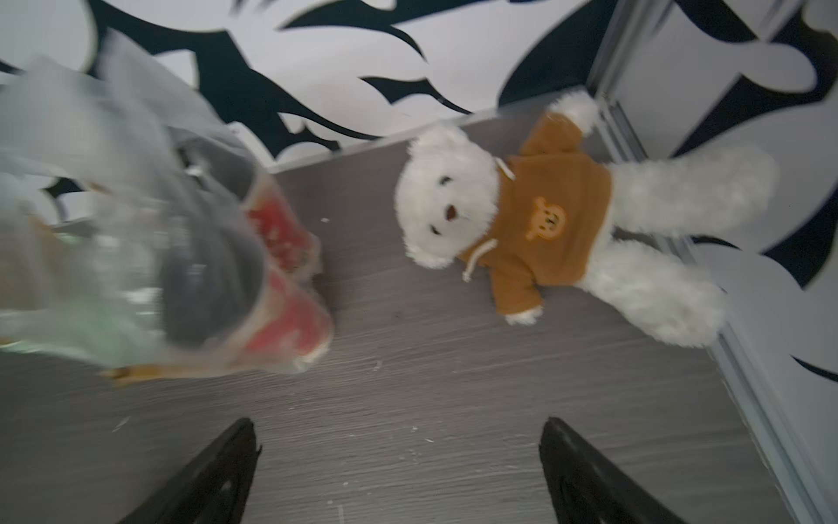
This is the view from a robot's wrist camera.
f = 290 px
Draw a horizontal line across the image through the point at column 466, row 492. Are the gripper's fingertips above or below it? above
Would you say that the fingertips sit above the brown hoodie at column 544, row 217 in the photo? no
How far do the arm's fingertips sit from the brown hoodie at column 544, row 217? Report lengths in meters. around 0.255 m
